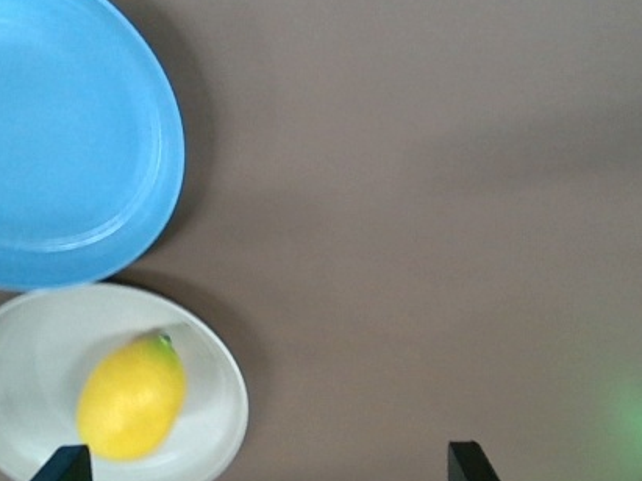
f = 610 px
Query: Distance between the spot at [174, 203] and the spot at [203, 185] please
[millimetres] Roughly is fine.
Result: 33 millimetres.
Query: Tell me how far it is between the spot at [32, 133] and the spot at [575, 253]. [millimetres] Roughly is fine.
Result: 345 millimetres.
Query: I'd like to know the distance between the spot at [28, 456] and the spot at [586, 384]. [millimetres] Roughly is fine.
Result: 425 millimetres.
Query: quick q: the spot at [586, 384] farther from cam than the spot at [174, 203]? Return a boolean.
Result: True
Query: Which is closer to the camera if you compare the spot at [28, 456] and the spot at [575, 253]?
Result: The spot at [575, 253].
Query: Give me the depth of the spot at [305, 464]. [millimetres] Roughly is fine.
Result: 482 millimetres.
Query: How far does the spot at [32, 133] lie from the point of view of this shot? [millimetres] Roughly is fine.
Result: 346 millimetres.
